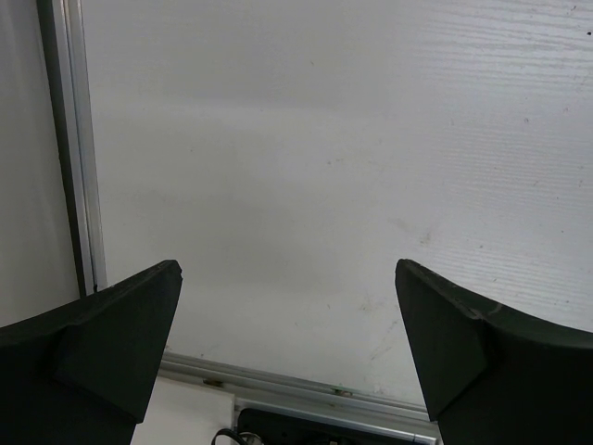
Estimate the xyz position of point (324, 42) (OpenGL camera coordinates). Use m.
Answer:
(0.018, 0.128, -0.248)

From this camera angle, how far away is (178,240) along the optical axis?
318 millimetres

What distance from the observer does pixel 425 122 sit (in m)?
0.25

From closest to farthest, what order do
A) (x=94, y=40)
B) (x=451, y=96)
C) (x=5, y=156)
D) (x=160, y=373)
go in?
(x=451, y=96), (x=94, y=40), (x=5, y=156), (x=160, y=373)

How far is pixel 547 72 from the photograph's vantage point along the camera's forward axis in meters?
0.23

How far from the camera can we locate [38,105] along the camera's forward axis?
0.33m

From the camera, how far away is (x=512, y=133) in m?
0.24

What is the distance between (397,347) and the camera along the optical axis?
1.043 ft

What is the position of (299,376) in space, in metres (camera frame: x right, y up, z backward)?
(0.001, -0.143, -0.346)

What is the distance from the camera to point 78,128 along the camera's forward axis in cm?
31.3

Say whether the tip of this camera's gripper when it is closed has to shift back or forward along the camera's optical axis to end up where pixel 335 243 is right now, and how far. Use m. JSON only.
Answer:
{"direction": "forward", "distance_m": 0.146}

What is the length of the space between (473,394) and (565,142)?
0.760ft

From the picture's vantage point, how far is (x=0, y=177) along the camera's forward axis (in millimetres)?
319

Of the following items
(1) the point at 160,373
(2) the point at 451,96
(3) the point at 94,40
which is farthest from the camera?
(1) the point at 160,373

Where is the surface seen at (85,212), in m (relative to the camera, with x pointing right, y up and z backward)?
(-0.205, 0.014, -0.345)

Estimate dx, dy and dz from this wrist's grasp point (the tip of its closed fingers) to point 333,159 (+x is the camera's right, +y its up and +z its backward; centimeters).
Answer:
(3.1, 6.7, -12.4)

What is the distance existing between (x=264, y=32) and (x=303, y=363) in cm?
28.0

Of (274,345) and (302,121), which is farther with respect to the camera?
(274,345)

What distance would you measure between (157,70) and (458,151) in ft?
0.75

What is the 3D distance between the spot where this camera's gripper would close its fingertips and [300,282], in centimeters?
16.6

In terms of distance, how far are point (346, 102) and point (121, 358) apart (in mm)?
219

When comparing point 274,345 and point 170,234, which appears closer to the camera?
point 170,234

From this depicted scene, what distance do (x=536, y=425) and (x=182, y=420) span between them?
40.1cm

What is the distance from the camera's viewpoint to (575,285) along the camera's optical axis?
27.2 centimetres

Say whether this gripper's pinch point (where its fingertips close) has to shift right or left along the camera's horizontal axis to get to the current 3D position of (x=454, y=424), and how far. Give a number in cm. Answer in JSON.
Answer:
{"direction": "right", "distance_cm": 4.6}

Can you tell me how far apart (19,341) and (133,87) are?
0.852ft
